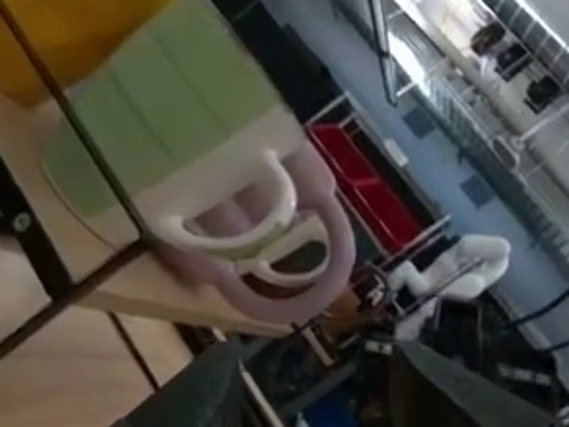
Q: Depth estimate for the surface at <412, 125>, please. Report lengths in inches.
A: 178.8 in.
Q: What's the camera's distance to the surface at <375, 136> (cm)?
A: 455.1 cm.
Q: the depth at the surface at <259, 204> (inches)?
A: 11.4 in.
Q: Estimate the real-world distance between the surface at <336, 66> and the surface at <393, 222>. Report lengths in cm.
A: 121.3 cm.
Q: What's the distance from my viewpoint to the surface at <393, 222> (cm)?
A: 436.2 cm.
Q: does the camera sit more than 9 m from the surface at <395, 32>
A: No.
